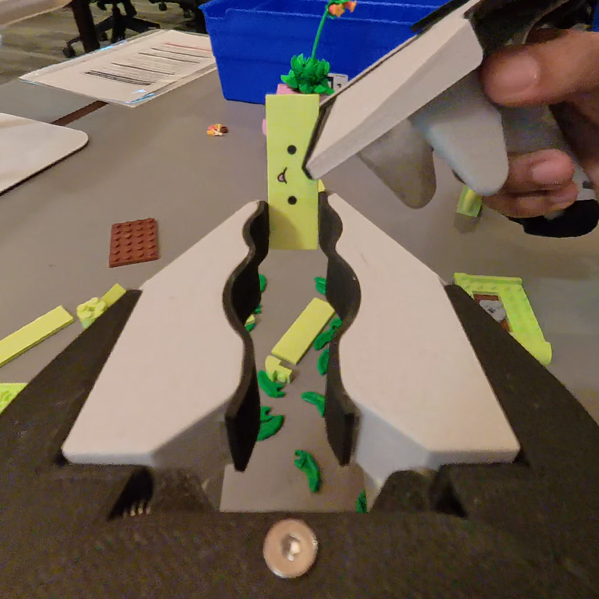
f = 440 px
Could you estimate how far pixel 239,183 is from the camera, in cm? Approx. 37.9 centimetres.
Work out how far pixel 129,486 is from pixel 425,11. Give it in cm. Approx. 64.2 centimetres.
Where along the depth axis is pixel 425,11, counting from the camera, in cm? Approx. 53.0 centimetres.
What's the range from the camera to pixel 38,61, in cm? Approx. 260.8 centimetres.
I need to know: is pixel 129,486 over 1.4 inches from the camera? Yep.
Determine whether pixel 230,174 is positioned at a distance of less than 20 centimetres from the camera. Nope.
